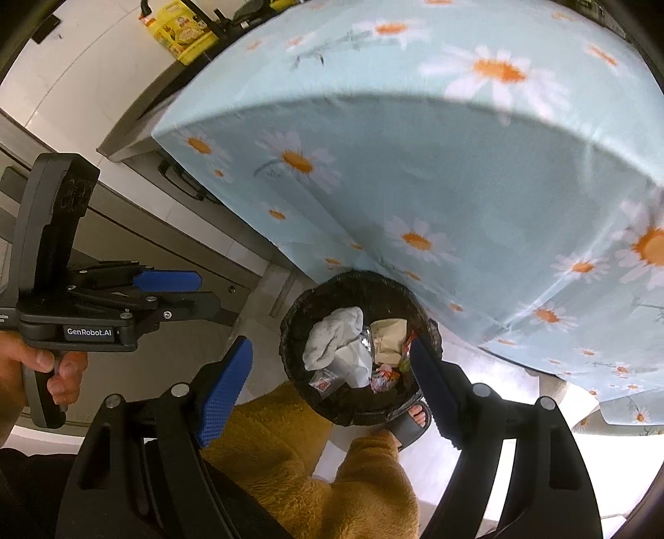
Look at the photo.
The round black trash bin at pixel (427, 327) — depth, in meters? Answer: Its depth is about 0.348 meters.
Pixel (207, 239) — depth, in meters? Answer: Its depth is about 0.842 meters.
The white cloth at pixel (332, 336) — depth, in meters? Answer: Its depth is about 0.427 meters.
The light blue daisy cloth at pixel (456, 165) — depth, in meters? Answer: Its depth is about 0.085 meters.
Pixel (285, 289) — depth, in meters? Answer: Its depth is about 1.086 meters.
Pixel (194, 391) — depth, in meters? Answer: Its depth is about 0.071 meters.
